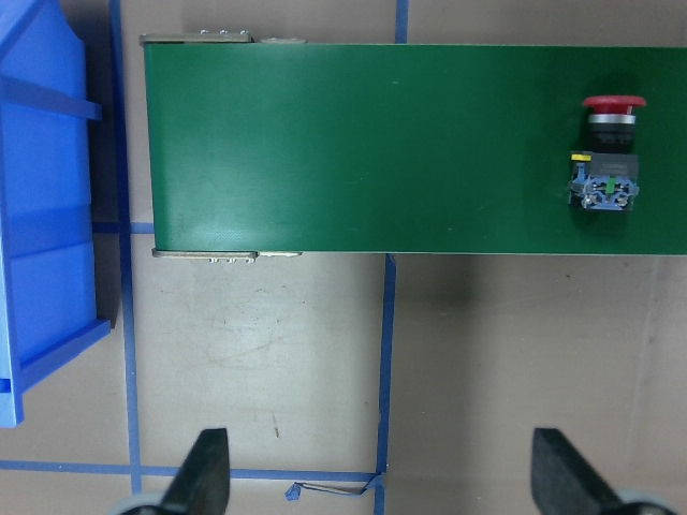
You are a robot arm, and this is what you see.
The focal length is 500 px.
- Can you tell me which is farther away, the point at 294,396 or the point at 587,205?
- The point at 294,396.
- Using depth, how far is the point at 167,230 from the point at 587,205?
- Around 31cm.
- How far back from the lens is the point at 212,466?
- Around 13cm.
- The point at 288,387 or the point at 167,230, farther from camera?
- The point at 288,387.
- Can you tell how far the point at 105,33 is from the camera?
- Around 42cm.
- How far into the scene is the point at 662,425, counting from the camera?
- Around 48cm.
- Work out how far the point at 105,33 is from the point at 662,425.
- Around 62cm.
